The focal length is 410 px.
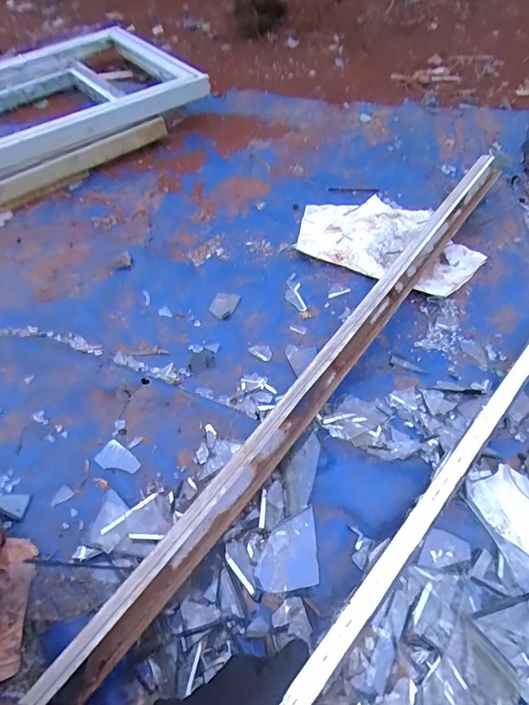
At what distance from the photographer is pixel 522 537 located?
416mm

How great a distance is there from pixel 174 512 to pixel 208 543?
0.057 m

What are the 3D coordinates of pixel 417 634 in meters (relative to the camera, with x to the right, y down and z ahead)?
(0.141, 0.260, 0.382)

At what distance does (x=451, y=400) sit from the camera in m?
0.529

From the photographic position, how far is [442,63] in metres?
1.062

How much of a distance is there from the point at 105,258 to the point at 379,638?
0.645 meters

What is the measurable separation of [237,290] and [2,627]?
494mm

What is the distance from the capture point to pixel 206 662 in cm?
38.5

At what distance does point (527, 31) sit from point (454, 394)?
1.226m

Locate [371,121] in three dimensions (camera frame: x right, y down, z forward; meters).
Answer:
(0.236, -0.508, 0.911)

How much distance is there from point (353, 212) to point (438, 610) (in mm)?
600

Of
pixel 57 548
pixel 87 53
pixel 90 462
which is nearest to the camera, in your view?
pixel 57 548

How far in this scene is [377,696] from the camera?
35.7 cm

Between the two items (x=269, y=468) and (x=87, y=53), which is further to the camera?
(x=87, y=53)

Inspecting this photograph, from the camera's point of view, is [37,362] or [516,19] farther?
[516,19]

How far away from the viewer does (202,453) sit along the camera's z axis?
498 mm

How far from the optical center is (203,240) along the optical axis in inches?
28.25

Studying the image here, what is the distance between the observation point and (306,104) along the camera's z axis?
3.199 ft

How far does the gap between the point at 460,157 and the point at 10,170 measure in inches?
33.73

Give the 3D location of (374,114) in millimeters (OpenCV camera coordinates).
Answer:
(245, -531, 924)

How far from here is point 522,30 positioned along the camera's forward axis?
115.5 centimetres

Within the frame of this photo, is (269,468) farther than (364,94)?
No

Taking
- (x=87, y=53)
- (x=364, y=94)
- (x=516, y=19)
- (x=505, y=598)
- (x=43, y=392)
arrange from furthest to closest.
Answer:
1. (x=516, y=19)
2. (x=87, y=53)
3. (x=364, y=94)
4. (x=43, y=392)
5. (x=505, y=598)
